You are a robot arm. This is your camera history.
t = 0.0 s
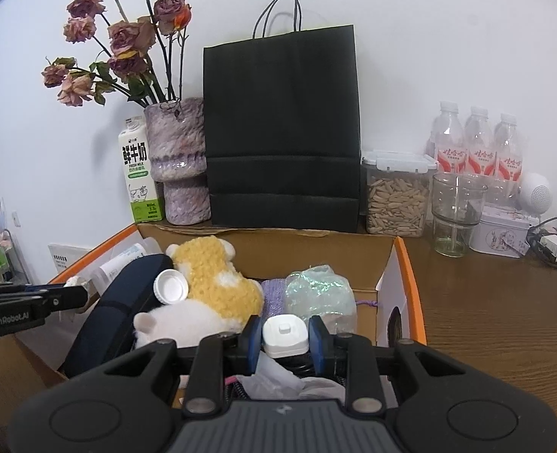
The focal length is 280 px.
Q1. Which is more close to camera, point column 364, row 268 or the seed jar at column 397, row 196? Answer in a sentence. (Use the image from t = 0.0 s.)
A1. From the camera's viewpoint, the closer of point column 364, row 268 and the seed jar at column 397, row 196 is point column 364, row 268.

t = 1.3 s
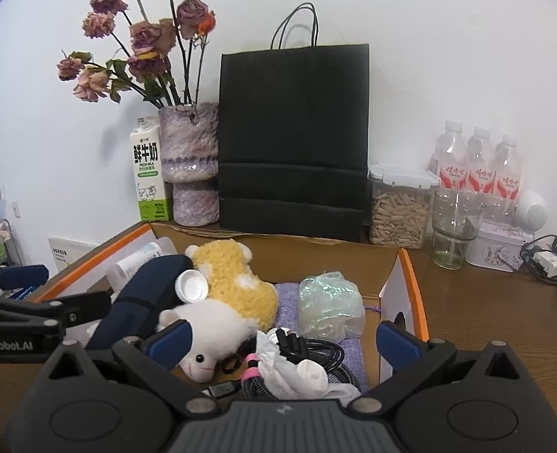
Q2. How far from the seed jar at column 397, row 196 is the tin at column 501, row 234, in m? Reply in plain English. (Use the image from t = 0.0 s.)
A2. Straight-line distance, the tin at column 501, row 234 to the seed jar at column 397, row 196: 0.183 meters.

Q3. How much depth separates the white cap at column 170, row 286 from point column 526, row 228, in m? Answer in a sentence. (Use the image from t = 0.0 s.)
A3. The range offset of point column 526, row 228 beyond the white cap at column 170, row 286 is 0.095 meters.

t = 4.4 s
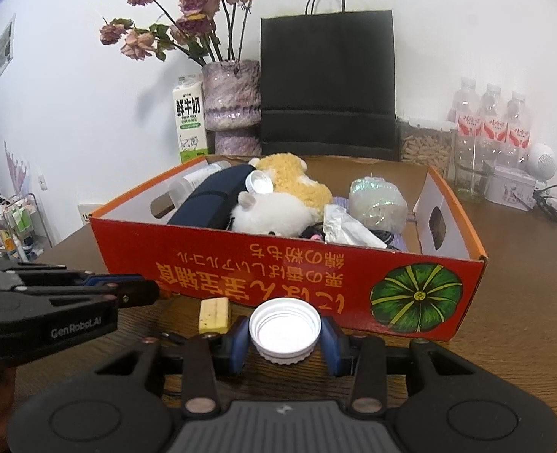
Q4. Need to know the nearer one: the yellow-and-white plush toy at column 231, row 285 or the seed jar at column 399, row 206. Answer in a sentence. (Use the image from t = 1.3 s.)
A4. Looking at the yellow-and-white plush toy at column 231, row 285 and the seed jar at column 399, row 206, what sits nearer the lens is the yellow-and-white plush toy.

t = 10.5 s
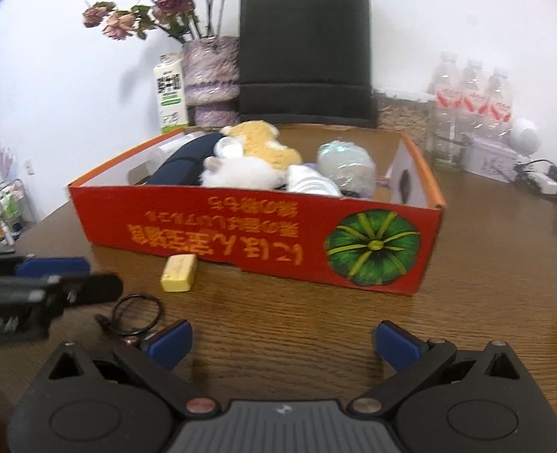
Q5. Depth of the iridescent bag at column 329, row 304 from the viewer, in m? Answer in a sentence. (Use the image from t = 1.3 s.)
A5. The distance from the camera to the iridescent bag at column 329, row 304 is 0.226 meters.

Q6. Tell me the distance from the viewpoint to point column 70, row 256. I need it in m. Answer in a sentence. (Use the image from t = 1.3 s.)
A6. The distance from the camera to point column 70, row 256 is 0.922 meters.

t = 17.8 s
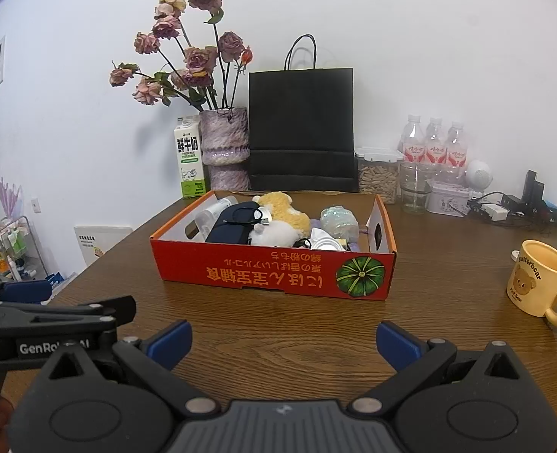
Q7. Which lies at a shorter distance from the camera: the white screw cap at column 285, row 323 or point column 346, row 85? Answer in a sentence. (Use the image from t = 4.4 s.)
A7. When the white screw cap at column 285, row 323 and point column 346, row 85 are compared by distance to the camera, the closer is the white screw cap at column 285, row 323.

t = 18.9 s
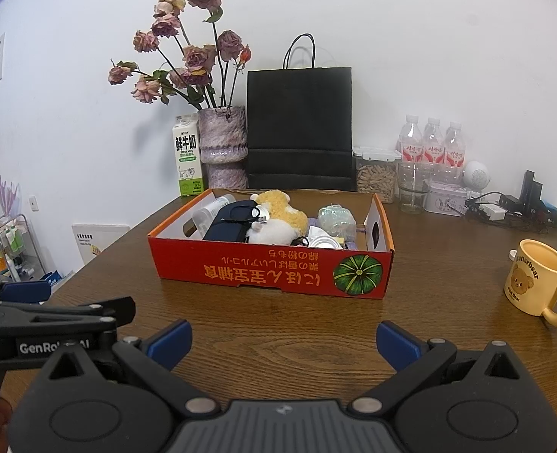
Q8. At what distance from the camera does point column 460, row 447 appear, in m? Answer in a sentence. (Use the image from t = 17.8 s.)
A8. The distance between the camera and point column 460, row 447 comes out to 0.032 meters.

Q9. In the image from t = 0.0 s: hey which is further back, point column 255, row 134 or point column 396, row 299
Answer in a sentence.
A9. Checking point column 255, row 134 against point column 396, row 299, the farther from the camera turns out to be point column 255, row 134.

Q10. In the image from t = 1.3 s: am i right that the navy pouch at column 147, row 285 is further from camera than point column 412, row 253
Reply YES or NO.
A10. NO

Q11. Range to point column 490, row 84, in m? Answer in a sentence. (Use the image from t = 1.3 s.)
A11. Point column 490, row 84 is at a depth of 0.374 meters.

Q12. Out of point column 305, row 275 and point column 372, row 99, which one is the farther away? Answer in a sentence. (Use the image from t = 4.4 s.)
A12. Of the pair point column 305, row 275 and point column 372, row 99, the one farther out is point column 372, row 99.

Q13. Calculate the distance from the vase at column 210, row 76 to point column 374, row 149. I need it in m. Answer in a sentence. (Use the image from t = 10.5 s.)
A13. Going straight from the vase at column 210, row 76 to point column 374, row 149 covers 0.367 meters.

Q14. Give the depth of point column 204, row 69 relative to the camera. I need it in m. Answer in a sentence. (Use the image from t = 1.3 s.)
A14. Point column 204, row 69 appears at a camera distance of 0.531 meters.

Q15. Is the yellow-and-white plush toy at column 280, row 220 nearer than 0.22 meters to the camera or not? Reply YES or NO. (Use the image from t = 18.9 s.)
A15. NO

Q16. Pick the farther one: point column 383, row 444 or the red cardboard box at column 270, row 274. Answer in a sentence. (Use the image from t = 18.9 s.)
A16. For point column 383, row 444 versus the red cardboard box at column 270, row 274, the deeper object is the red cardboard box at column 270, row 274.

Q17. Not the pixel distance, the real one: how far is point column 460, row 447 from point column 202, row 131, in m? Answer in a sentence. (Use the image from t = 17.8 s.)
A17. A string stretched from point column 460, row 447 to point column 202, row 131 would measure 0.759 meters.

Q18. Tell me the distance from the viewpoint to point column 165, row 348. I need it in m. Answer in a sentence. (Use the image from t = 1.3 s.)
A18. The photo places point column 165, row 348 at a depth of 0.098 meters.

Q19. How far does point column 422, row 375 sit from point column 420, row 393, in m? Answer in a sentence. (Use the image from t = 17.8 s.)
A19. distance from point column 420, row 393 to point column 422, row 375 is roughly 0.011 meters

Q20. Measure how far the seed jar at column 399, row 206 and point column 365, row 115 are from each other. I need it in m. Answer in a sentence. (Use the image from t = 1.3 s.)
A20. The seed jar at column 399, row 206 and point column 365, row 115 are 0.150 meters apart.

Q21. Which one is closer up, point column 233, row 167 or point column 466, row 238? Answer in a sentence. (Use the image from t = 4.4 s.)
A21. Of point column 466, row 238 and point column 233, row 167, the one nearer the lens is point column 466, row 238.

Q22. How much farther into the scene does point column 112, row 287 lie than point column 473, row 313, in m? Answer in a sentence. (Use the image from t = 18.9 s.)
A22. From the camera, point column 112, row 287 is more distant than point column 473, row 313 by 0.092 meters.

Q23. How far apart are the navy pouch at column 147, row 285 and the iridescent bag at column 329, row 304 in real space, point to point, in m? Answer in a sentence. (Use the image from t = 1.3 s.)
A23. A string stretched from the navy pouch at column 147, row 285 to the iridescent bag at column 329, row 304 would measure 0.158 meters.

